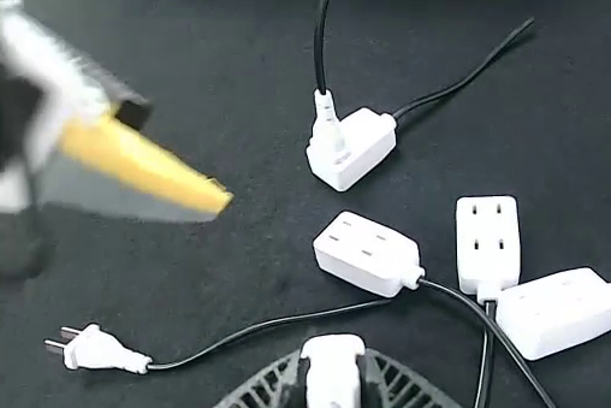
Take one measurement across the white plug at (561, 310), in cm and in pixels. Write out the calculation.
True size ≈ 3.3 cm
Edges: (550, 276), (573, 345)
Size in pixels = √((573 − 550)² + (345 − 276)²) = 73 px
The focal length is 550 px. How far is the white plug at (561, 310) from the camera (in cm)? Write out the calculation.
Depth = focal length × true size ÷ size in pixels = 550 × 3.3 ÷ 73 = 24.9 cm
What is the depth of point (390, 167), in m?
0.316
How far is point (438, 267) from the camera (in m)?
0.277
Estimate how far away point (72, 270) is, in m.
0.315
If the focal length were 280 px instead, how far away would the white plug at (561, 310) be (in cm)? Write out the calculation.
Depth = focal length × true size ÷ size in pixels = 280 × 3.3 ÷ 73 = 12.7 cm
